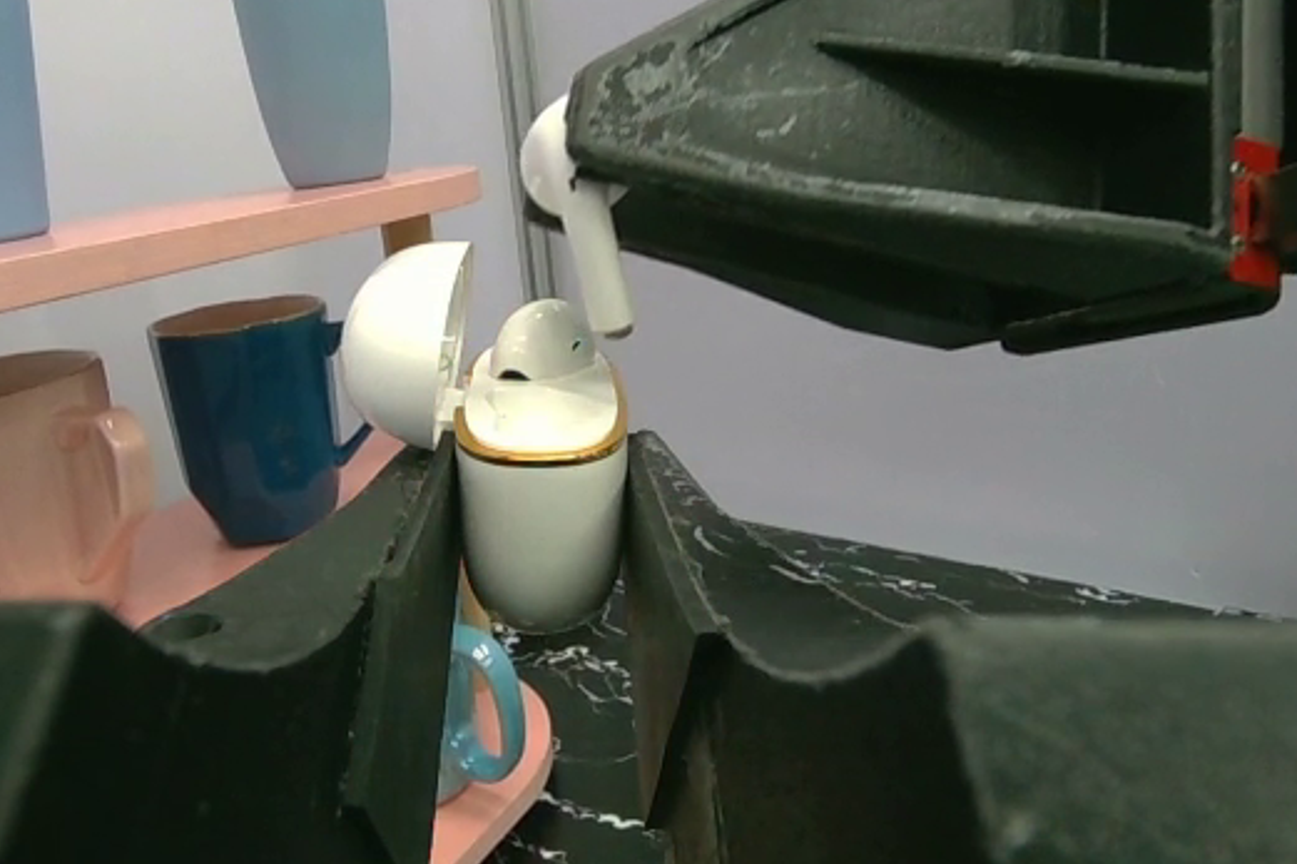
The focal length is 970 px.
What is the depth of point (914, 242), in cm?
12.0
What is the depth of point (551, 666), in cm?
69.4
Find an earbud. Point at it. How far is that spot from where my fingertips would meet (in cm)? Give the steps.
Where the fingertips would meet: pixel (538, 456), depth ~ 14.9 cm
Earbud: pixel (573, 197), depth ~ 11.8 cm
Forward = object depth - fingertip depth = 11.8 - 14.9 = -3.1 cm
Right of the fingertips ~ 0.5 cm
Down from the fingertips ~ -3.5 cm
Straight-line distance = sqrt(forward**2 + right**2 + down**2) = sqrt((-3.1)**2 + 0.5**2 + (-3.5)**2) = 4.7 cm
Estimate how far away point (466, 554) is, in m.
0.125
